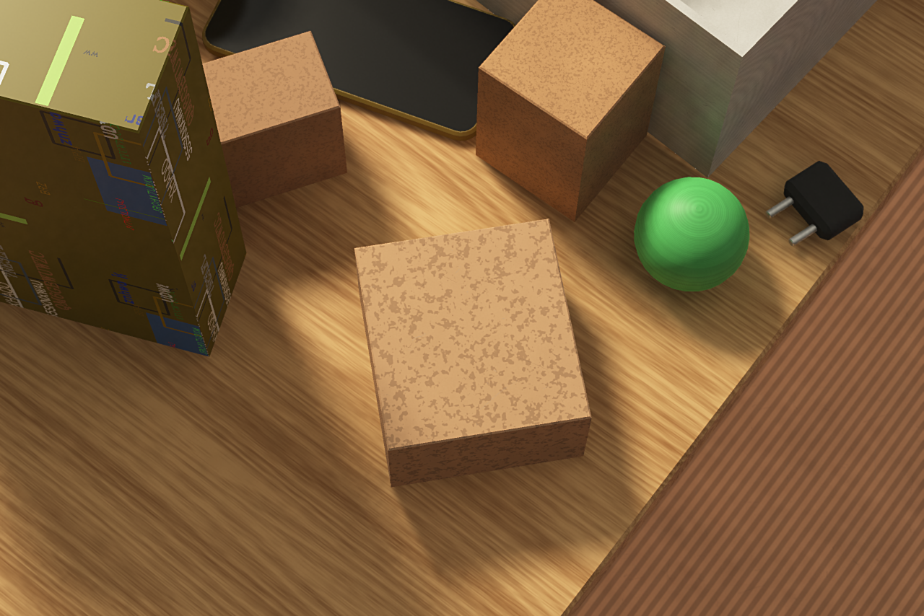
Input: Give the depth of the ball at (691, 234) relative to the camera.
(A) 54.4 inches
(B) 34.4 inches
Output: B
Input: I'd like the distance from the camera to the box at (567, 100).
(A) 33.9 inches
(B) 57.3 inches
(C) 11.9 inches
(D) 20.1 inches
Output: A
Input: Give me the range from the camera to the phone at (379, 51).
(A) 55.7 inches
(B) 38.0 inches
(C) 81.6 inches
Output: B
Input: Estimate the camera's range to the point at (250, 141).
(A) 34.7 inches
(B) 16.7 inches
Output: A
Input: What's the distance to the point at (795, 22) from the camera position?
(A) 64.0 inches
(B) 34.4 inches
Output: B
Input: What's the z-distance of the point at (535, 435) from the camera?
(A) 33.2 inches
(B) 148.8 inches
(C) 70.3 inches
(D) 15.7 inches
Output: A
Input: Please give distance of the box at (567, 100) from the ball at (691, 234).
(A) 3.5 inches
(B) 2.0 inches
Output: A
